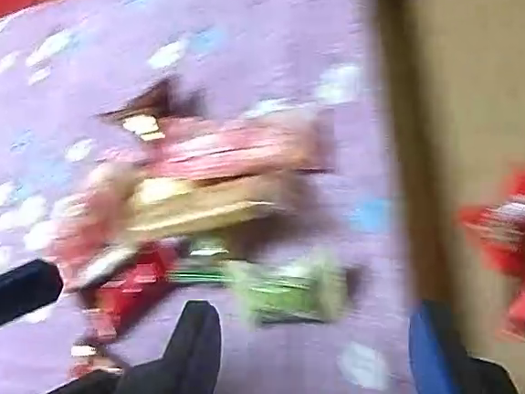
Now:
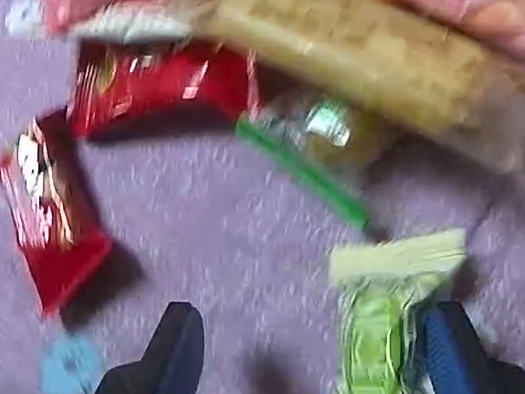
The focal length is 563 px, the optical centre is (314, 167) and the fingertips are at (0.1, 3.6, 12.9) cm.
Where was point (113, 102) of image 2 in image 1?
[111, 313]
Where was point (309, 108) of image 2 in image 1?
[198, 246]
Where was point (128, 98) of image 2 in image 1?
[118, 302]
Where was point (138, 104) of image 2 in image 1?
[124, 302]
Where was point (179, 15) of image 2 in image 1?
[120, 245]
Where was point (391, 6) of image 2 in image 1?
[208, 185]
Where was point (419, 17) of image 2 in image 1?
[222, 182]
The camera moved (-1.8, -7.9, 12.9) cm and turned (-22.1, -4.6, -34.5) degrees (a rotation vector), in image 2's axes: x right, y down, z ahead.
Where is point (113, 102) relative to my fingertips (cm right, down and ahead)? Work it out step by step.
Match in image 1: (111, 313)
Lens distortion: significant, but it mostly cancels in the depth
Corrected for the turn = (111, 313) rotated by (22.1, 4.6, 34.5) degrees = (174, -22)
Disparity in y = -22 - 102 = -124 px
Pixels from centre = -22 - 167 = -189 px
Depth = (focal length * move down - pixels from centre * move ahead) / disparity = (563 * (-7.9) - (-189) * 12.9) / (-124) = (-4447.7 - (-2438.1)) / (-124) = -2009.6 / (-124) = 16.2 cm
Right of the camera ≈ -6.1 cm
Down from the camera ≈ -1.9 cm
Offset = (right, down, depth) - fingertips = (-6.1, -1.9, 16.2) - (0.1, 3.6, 12.9) = (-6.2, -5.5, 3.3) cm
Would the fingertips close on that exact spot? no
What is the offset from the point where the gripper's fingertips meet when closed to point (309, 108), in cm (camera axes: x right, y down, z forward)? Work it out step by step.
Match in image 1: (198, 246)
Lens distortion: small
Corrected for the turn = (198, 246) rotated by (22.1, 4.6, 34.5) degrees = (279, -31)
Disparity in y = -31 - 108 = -139 px
Pixels from centre = -31 - 167 = -198 px
Depth = (focal length * move down - pixels from centre * move ahead) / disparity = (563 * (-7.9) - (-198) * 12.9) / (-139) = (-4447.7 - (-2554.2)) / (-139) = -1893.5 / (-139) = 13.6 cm
Right of the camera = (x - centre x) * depth / focal length = (309 - 314) * 13.6 / 563 = -0.1 cm
Down from the camera = (y - centre y) * depth / focal length = (108 - 167) * 13.6 / 563 = -1.4 cm
Offset = (right, down, depth) - fingertips = (-0.1, -1.4, 13.6) - (0.1, 3.6, 12.9) = (-0.2, -5.0, 0.7) cm
Would the fingertips close on that exact spot? no
